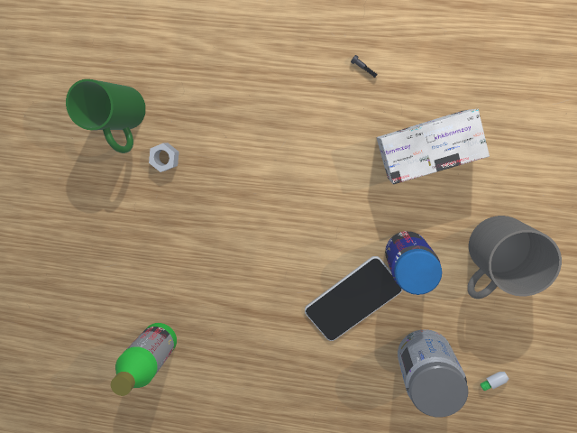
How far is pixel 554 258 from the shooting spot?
0.589m

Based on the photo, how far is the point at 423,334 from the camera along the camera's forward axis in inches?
27.28

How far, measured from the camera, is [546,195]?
0.654m

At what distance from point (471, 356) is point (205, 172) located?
513mm

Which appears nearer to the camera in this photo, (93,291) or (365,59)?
(365,59)

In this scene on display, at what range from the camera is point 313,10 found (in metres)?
0.638

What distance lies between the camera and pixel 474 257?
65.5 cm

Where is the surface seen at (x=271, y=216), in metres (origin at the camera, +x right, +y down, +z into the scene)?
(-0.026, -0.001, 0.704)

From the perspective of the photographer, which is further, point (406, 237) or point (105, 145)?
point (105, 145)

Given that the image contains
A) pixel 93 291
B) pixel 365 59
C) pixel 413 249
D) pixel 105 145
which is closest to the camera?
pixel 413 249

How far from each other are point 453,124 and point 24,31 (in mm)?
649

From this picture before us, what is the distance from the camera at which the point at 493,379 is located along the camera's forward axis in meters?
0.703

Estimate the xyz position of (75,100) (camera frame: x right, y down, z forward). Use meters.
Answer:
(-0.291, -0.158, 0.612)

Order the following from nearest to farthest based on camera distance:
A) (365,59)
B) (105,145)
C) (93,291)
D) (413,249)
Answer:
(413,249)
(365,59)
(105,145)
(93,291)

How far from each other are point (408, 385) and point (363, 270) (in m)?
0.176

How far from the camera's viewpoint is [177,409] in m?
0.791

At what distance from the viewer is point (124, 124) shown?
0.651 metres

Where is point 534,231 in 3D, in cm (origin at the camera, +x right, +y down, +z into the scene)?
(31.4, 1.9, 57.4)

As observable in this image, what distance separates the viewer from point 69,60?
2.262 ft

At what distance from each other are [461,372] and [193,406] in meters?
0.454

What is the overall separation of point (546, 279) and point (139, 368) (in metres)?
0.578

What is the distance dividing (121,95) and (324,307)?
435 millimetres
